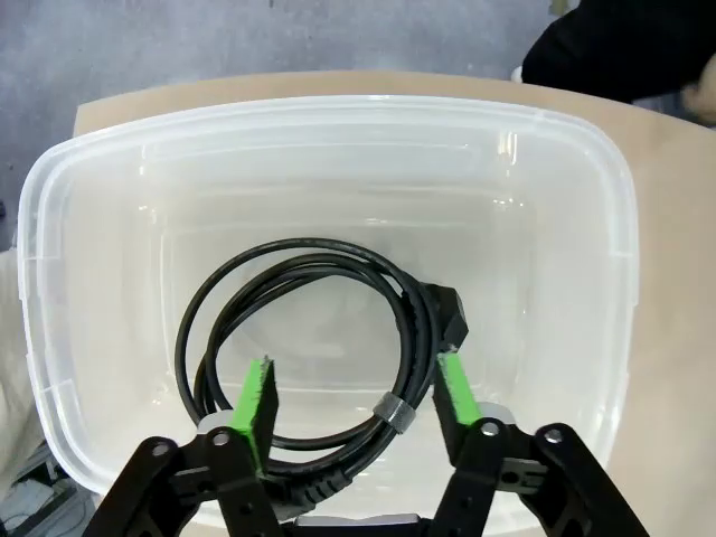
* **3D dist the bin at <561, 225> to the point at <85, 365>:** 31.2 cm
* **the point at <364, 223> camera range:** 27.1 cm
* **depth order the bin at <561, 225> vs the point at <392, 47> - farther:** the point at <392, 47>
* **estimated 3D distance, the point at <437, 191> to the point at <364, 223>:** 5.4 cm
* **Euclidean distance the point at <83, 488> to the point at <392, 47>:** 194.1 cm
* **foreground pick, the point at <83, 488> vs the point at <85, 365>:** the point at <85, 365>
